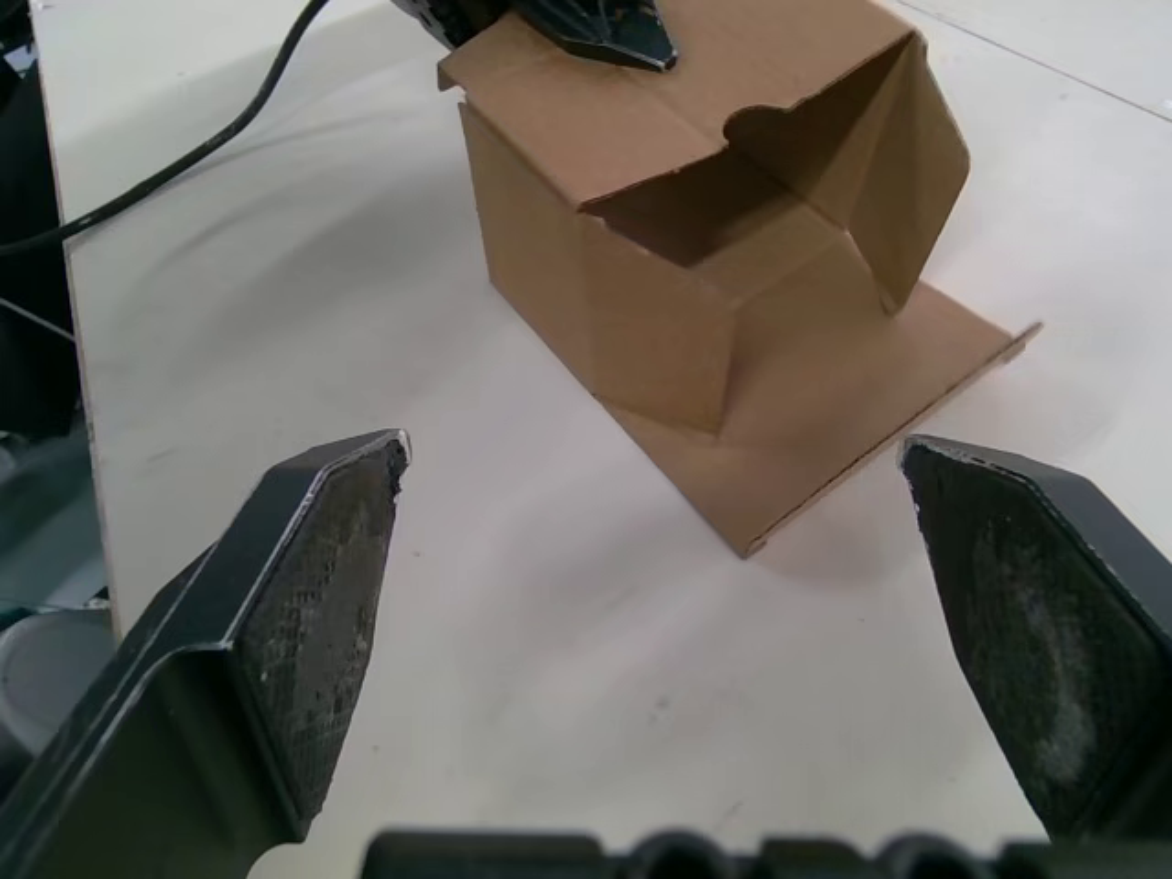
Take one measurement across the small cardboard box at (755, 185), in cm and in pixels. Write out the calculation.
True span ~ 12.3 cm
Endpoints: (549, 343), (926, 56)
Span in pixels = sqrt((926 - 549)**2 + (343 - 56)**2) = 474 px
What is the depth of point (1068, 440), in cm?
17.9
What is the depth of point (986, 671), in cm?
8.1
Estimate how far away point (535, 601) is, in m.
0.18
